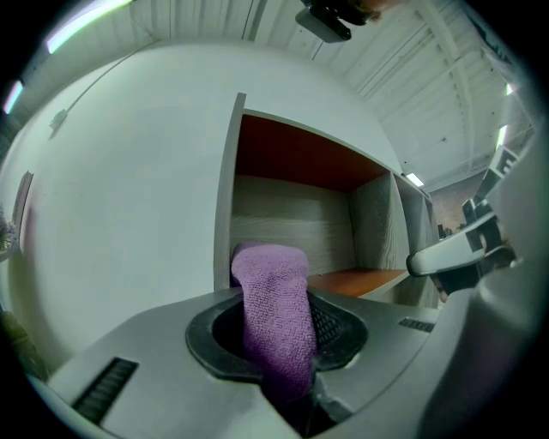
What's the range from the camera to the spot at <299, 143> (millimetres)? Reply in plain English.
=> Measured from the camera, the spot at <299, 143> is 169 millimeters away.
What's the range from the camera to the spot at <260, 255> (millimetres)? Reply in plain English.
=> Measured from the camera, the spot at <260, 255> is 99 millimeters away.
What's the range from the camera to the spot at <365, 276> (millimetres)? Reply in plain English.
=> Measured from the camera, the spot at <365, 276> is 195 millimeters away.
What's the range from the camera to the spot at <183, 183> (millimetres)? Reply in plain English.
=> Measured from the camera, the spot at <183, 183> is 212 millimeters away.
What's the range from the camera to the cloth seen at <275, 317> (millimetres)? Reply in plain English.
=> Measured from the camera, the cloth seen at <275, 317> is 75 millimeters away.
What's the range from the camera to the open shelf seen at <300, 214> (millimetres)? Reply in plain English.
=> Measured from the camera, the open shelf seen at <300, 214> is 270 millimeters away.
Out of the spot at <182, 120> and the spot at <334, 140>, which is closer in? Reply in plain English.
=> Between the spot at <182, 120> and the spot at <334, 140>, the one closer to the camera is the spot at <334, 140>.
